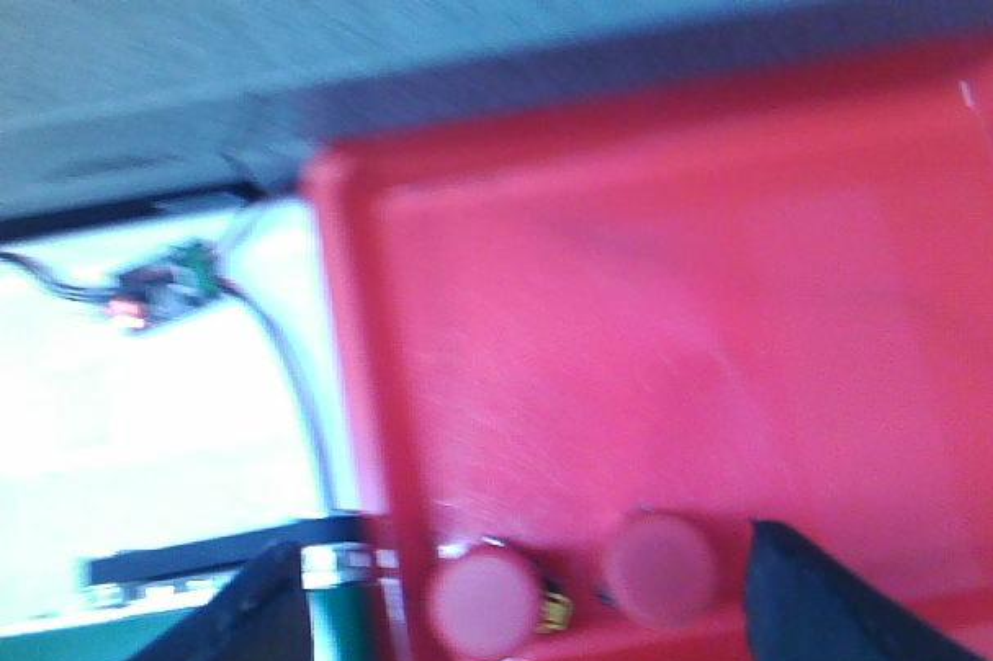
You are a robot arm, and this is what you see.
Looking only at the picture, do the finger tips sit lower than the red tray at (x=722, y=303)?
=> yes
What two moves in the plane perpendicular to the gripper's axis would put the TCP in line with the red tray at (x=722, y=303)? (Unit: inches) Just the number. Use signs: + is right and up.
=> +3.4, -1.0
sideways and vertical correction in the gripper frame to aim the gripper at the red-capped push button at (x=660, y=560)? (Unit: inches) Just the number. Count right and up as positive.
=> +1.7, -3.0
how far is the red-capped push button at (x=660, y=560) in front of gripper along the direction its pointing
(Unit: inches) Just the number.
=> 4.9
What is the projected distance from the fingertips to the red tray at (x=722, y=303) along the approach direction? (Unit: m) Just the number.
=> 0.249
